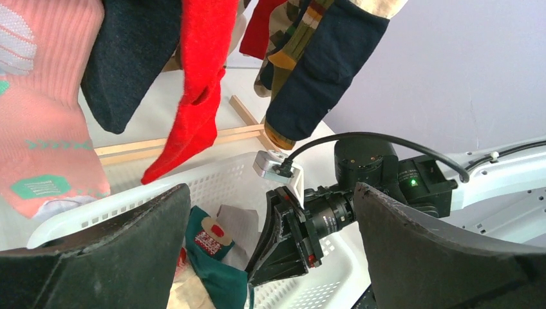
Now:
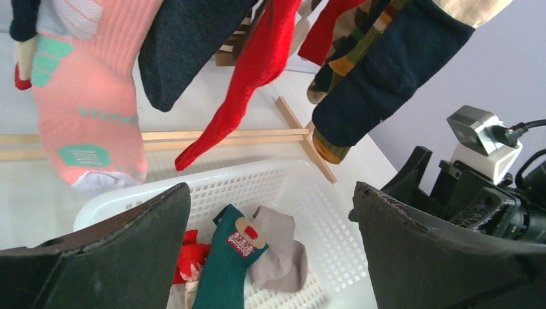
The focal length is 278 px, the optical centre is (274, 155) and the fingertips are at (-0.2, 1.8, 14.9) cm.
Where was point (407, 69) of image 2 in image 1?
[341, 62]
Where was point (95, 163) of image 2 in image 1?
[54, 191]
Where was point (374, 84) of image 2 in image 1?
[315, 79]
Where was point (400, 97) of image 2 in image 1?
[341, 86]
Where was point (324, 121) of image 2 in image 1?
[278, 120]
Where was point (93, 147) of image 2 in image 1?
[49, 177]
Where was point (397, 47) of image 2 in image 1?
[329, 44]
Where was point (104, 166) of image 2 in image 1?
[64, 193]
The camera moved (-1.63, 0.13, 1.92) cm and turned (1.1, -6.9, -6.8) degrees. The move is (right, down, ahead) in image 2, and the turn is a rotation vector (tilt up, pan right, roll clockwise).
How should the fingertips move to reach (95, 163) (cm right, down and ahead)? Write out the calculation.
In image 1: (54, 191)
Lens distortion: small
Without the rotation = (54, 191) rotated by (-1.1, 6.9, 6.8) degrees = (101, 171)
Shift in y = 171 - 163 = 8 px, too small to triangulate
Estimated depth: about 29.4 cm
Right of the camera: about -19.1 cm
Down from the camera: about 0.8 cm
Offset = (right, down, depth) - fingertips = (-19.1, 0.8, 29.4) - (-0.2, 1.8, 14.9) = (-18.9, -1.0, 14.5) cm
Between the fingers? no
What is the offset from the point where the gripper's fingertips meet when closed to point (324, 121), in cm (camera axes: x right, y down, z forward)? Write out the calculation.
In image 1: (278, 120)
Lens distortion: too large to triangulate
Estimated depth: about 37.0 cm
Right of the camera = (x - centre x) * depth / focal length = (324 - 274) * 37.0 / 278 = 6.7 cm
Down from the camera = (y - centre y) * depth / focal length = (121 - 155) * 37.0 / 278 = -4.5 cm
Offset = (right, down, depth) - fingertips = (6.7, -4.5, 37.0) - (-0.2, 1.8, 14.9) = (6.9, -6.3, 22.1) cm
Between the fingers? no
